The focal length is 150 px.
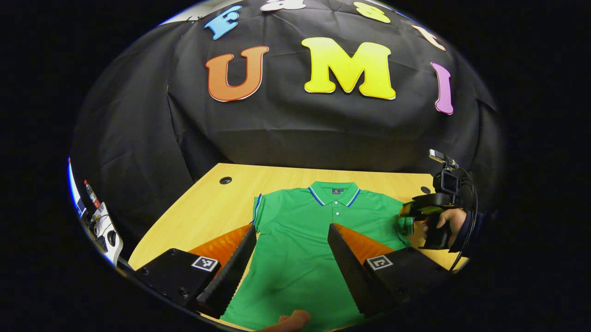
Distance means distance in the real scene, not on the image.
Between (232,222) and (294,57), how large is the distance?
27.02 inches

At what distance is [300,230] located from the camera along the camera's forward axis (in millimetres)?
346

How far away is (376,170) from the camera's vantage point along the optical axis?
0.590 meters

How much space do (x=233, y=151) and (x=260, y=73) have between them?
0.427 m

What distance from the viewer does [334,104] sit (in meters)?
0.481

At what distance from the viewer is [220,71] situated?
1.542 ft

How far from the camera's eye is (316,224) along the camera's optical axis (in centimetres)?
36.3

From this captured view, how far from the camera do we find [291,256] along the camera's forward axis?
0.273 m

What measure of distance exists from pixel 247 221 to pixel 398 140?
0.642 metres

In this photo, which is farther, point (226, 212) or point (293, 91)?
point (293, 91)

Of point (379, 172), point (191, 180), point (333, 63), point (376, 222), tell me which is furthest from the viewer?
point (191, 180)

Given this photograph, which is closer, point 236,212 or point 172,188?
point 236,212

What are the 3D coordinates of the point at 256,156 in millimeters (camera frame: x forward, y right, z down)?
(662, -172, -65)

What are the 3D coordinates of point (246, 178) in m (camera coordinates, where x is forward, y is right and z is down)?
(0.581, -0.194, 0.045)

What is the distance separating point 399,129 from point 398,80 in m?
0.230

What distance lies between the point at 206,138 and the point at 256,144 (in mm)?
282

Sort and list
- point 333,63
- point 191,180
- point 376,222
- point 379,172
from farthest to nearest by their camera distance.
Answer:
point 191,180, point 379,172, point 333,63, point 376,222

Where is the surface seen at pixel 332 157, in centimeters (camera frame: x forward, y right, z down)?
(60.0, 16.1, -5.5)

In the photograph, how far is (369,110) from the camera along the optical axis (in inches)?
18.16

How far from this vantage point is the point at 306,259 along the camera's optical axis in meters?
0.263

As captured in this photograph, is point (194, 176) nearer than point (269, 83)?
No

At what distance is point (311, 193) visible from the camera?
48.4 centimetres

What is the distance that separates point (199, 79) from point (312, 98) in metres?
0.569
